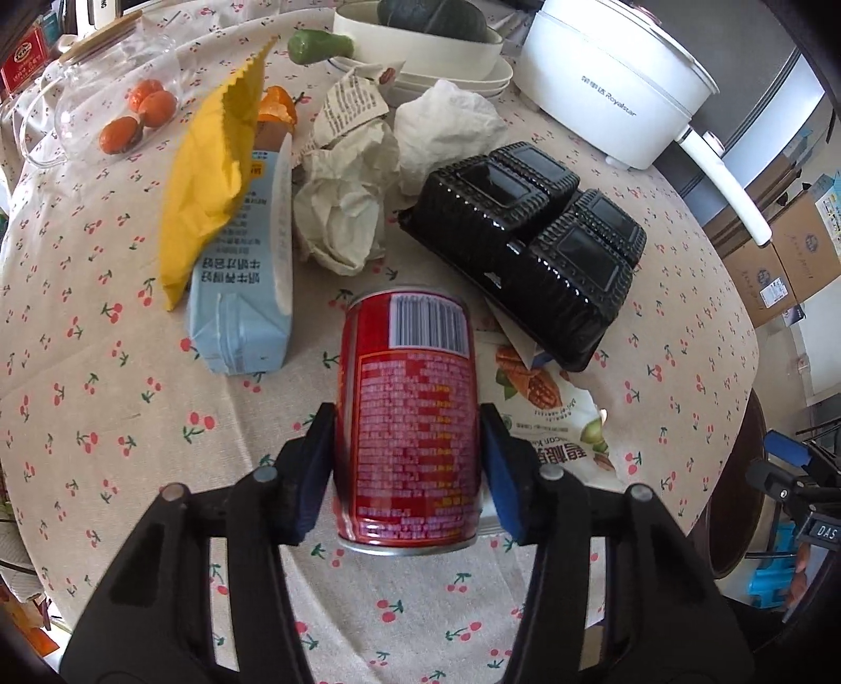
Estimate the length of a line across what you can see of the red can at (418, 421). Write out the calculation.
Actual size ~ 4.4 cm
Edges: (337, 421), (477, 421)
Size in pixels = 477 - 337 = 140 px
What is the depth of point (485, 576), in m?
0.12
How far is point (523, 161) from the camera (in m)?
0.15
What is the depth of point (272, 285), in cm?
10.6
